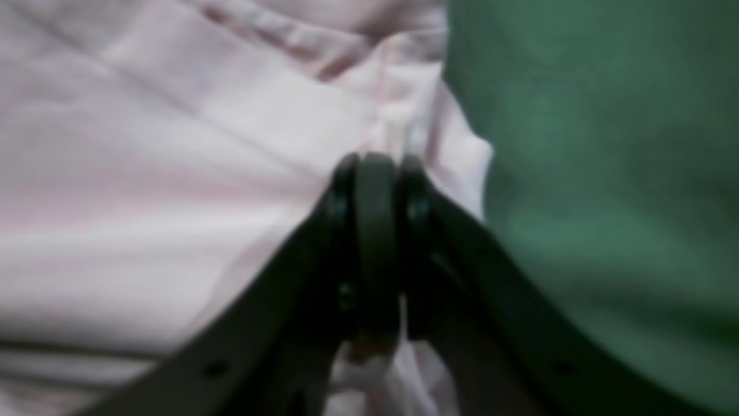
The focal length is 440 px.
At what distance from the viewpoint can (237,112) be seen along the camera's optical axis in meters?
0.148

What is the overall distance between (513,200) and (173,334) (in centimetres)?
12.3

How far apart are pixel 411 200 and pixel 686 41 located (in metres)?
0.154

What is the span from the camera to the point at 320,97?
0.483 feet

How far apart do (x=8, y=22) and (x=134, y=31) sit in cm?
3.9

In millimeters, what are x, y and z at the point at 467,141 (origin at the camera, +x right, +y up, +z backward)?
(32, 22, -142)

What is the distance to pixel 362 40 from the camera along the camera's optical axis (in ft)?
0.492

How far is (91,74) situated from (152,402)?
0.441 feet

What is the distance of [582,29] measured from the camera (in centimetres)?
16.7

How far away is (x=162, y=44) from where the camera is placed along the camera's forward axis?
0.492 ft

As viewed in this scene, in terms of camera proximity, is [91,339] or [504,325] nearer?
[504,325]

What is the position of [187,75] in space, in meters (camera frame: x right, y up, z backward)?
(-0.060, 0.044, -0.150)

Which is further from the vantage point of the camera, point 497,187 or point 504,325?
point 497,187

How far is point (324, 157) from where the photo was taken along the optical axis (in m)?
0.142

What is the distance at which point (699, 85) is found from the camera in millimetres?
168

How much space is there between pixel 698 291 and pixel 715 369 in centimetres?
3.1

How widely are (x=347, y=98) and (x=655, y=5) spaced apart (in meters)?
0.133

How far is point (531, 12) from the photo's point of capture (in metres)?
0.167

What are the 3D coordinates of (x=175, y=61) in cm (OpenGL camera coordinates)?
(-6.4, 4.9, -15.0)

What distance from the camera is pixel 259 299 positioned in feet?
0.236
